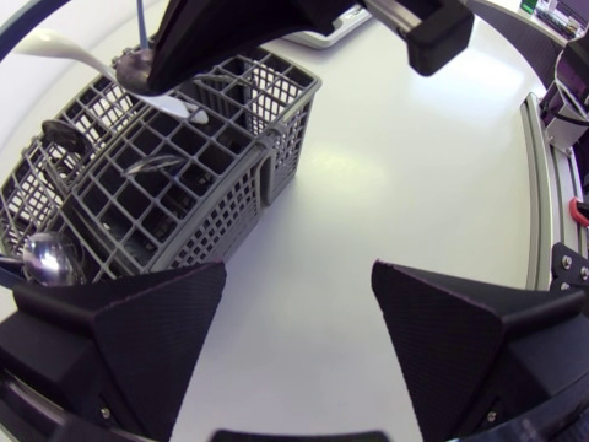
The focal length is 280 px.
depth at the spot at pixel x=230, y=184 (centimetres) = 15.2
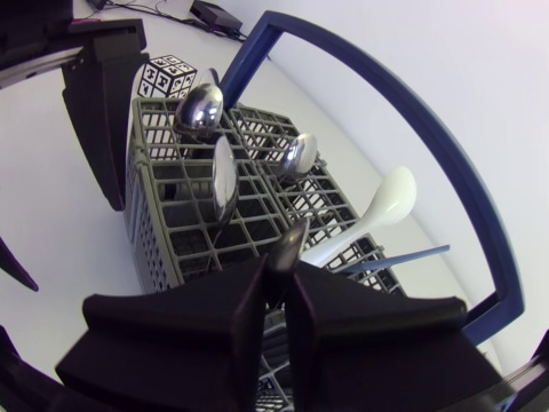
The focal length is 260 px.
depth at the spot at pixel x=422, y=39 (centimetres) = 44.6
